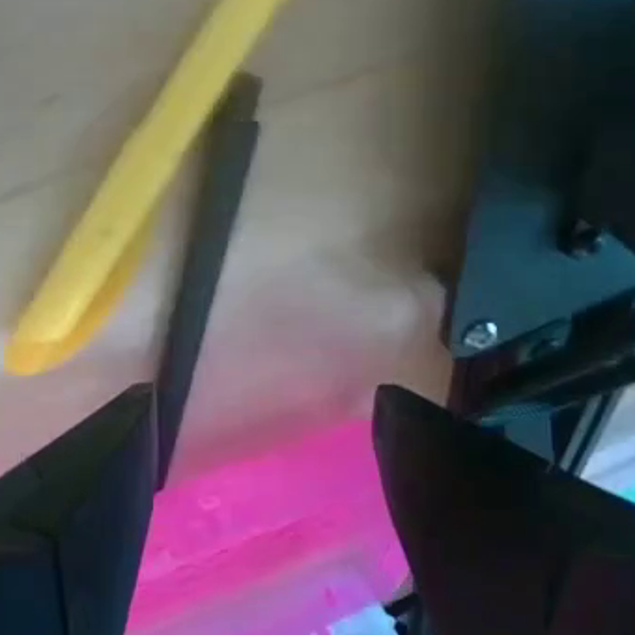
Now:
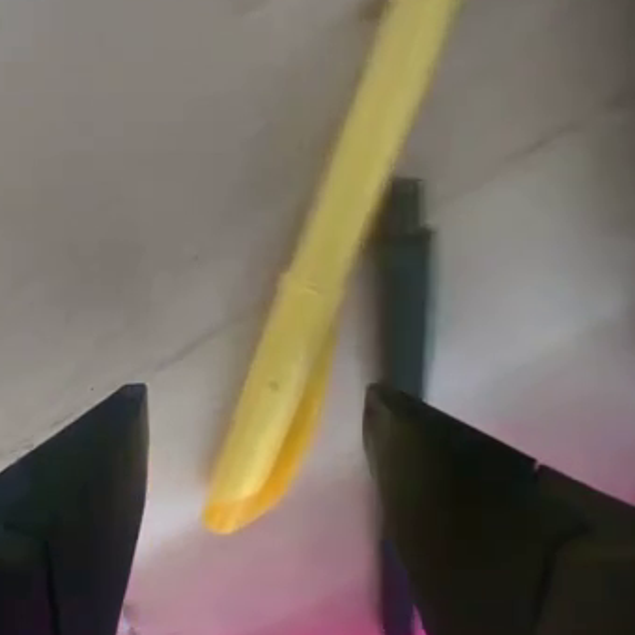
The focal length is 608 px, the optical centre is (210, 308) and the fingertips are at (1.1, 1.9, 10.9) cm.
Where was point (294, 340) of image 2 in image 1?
[131, 195]
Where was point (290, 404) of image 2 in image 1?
[114, 254]
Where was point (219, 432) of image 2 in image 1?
[33, 278]
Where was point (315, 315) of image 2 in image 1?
[152, 176]
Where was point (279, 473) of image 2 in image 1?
[86, 323]
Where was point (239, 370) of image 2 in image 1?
[66, 220]
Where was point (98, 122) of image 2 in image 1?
out of view
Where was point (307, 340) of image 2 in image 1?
[143, 197]
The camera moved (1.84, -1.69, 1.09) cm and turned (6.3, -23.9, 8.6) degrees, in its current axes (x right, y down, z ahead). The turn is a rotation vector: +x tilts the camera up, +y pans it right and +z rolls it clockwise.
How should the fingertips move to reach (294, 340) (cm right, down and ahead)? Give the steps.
In image 1: (131, 195)
Lens distortion: small
Without the rotation = (131, 195) rotated by (-6.3, 23.9, -8.6) degrees = (377, 255)
Parallax in y = 255 - 340 = -85 px
Pixels from centre = 255 - 308 = -53 px
Depth = (focal length × move down - pixels from centre × move ahead) / parallax = (608 × (-1.69) - (-53) × 1.09) / (-85) = (-1027.52 - (-57.77)) / (-85) = -969.75 / (-85) = 11.4 cm
Right of the camera = (x - centre x) × depth / focal length = (294 - 210) × 11.4 / 608 = 1.6 cm
Down from the camera = (y - centre y) × depth / focal length = (340 - 308) × 11.4 / 608 = 0.6 cm
Offset = (right, down, depth) - fingertips = (1.6, 0.6, 11.4) - (1.1, 1.9, 10.9) = (0.5, -1.3, 0.5) cm
Between the fingers? maybe
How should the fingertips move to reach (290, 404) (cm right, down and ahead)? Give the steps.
In image 1: (114, 254)
Lens distortion: small
Without the rotation = (114, 254) rotated by (-6.3, 23.9, -8.6) degrees = (369, 317)
Parallax in y = 317 - 404 = -87 px
Pixels from centre = 317 - 308 = 9 px
Depth = (focal length × move down - pixels from centre × move ahead) / parallax = (608 × (-1.69) - 9 × 1.09) / (-87) = (-1027.52 - 9.81) / (-87) = -1037.33 / (-87) = 11.9 cm
Right of the camera = (x - centre x) × depth / focal length = (290 - 210) × 11.9 / 608 = 1.6 cm
Down from the camera = (y - centre y) × depth / focal length = (404 - 308) × 11.9 / 608 = 1.9 cm
Offset = (right, down, depth) - fingertips = (1.6, 1.9, 11.9) - (1.1, 1.9, 10.9) = (0.5, 0.0, 1.0) cm
Between the fingers? maybe
